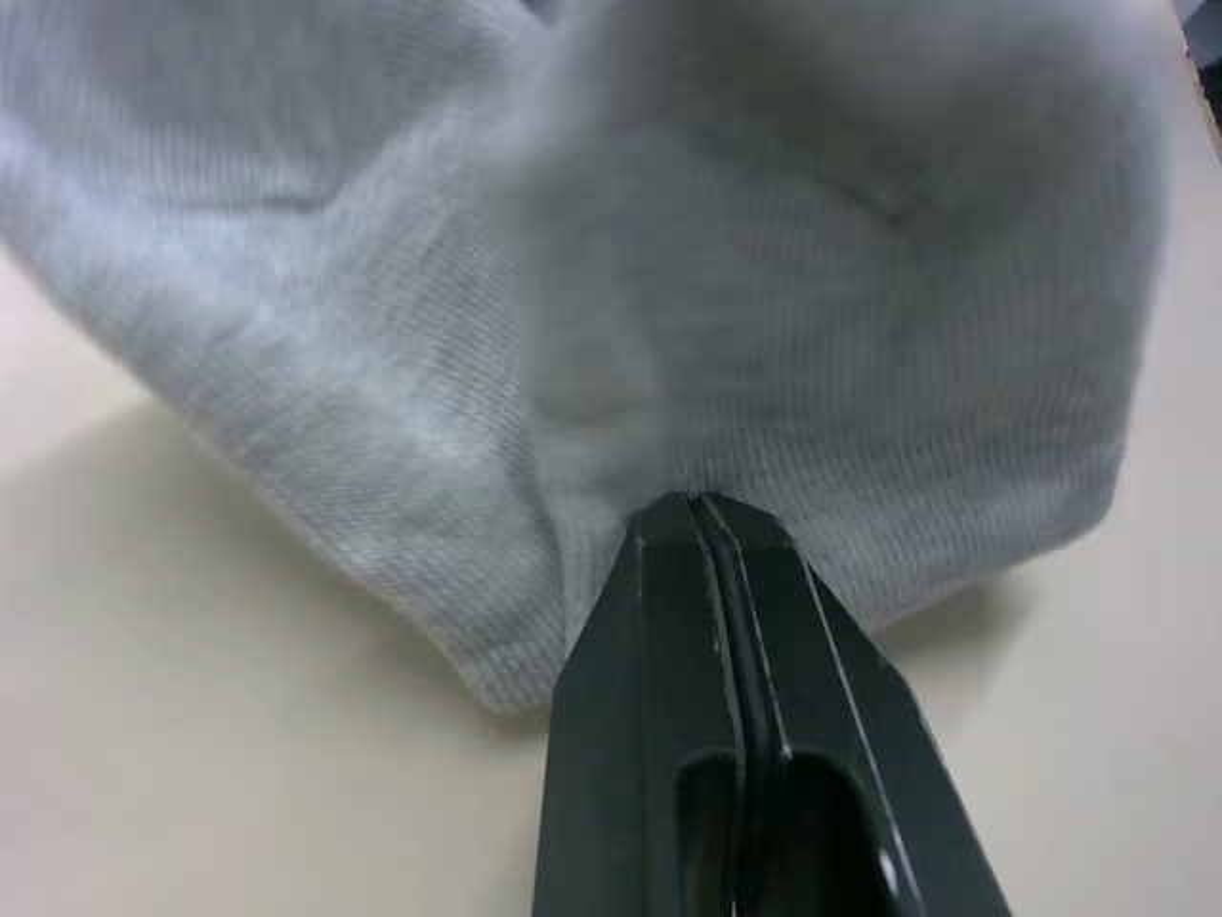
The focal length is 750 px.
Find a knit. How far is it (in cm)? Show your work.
Location: (766, 251)
Edge pixels: (115, 355), (1140, 355)
Apparent span = 1140 - 115 = 1025 px
Actual span ~ 11.5 cm
Depth = focal length * actual span / apparent span = 750 * 11.5 / 1025 = 8.4 cm
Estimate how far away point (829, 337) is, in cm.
8.8
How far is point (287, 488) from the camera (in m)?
0.083
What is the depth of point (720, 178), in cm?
8.5
